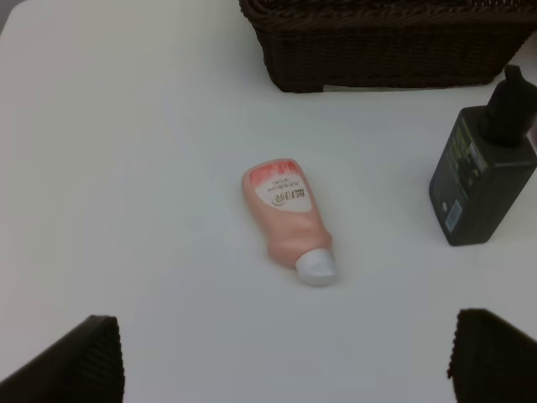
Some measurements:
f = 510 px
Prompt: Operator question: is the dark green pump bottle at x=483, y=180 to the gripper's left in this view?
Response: No.

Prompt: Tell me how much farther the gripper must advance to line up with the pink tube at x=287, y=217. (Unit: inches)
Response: 10.3

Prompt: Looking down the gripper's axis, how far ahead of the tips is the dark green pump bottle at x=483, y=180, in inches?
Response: 9.0

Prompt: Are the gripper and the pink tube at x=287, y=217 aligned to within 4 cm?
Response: No.

